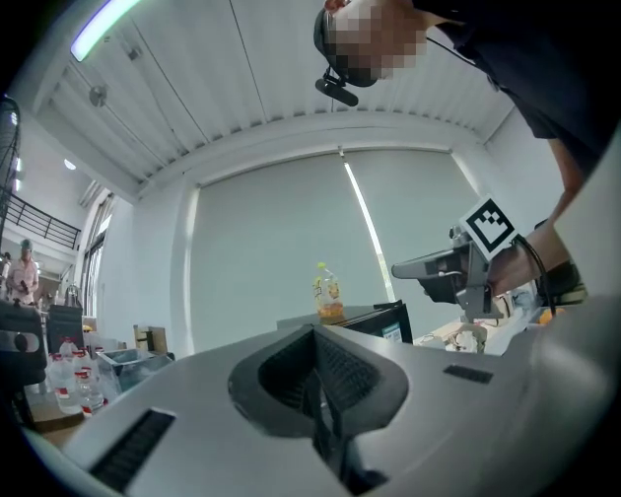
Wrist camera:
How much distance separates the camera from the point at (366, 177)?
The depth is 139.6 cm.

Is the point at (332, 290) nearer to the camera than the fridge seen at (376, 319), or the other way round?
The fridge seen at (376, 319).

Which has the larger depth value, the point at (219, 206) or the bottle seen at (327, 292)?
I think the point at (219, 206).

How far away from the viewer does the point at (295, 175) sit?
Looks like 145.8 cm.

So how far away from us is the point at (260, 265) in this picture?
Approximately 119.9 cm.

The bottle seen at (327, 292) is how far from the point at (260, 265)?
That's roughly 83.9 cm.

